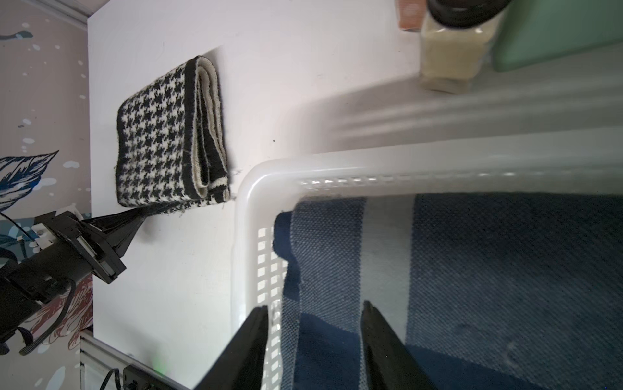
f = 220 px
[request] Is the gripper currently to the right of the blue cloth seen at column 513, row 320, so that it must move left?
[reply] no
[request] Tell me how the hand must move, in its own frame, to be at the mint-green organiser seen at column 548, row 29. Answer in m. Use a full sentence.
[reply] The TCP reaches the mint-green organiser seen at column 548, row 29 after a tool-frame translation of 0.150 meters right, 0.113 meters up and 0.106 meters forward.
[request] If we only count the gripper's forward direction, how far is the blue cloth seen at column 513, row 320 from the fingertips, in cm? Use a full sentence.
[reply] The blue cloth seen at column 513, row 320 lies ahead of the gripper tips, along the gripper axis, by 1.7 centimeters.
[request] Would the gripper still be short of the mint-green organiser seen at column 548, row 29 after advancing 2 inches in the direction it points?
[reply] yes
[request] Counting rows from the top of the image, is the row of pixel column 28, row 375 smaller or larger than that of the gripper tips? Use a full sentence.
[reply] The row number is larger for pixel column 28, row 375.
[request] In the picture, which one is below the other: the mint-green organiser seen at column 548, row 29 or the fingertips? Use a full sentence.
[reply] The fingertips appear below the mint-green organiser seen at column 548, row 29 in the picture.
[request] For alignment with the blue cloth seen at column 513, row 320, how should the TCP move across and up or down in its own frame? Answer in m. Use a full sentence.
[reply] The alignment correction needed for the blue cloth seen at column 513, row 320 in the tool frame is 0.112 meters right and 0.025 meters down.
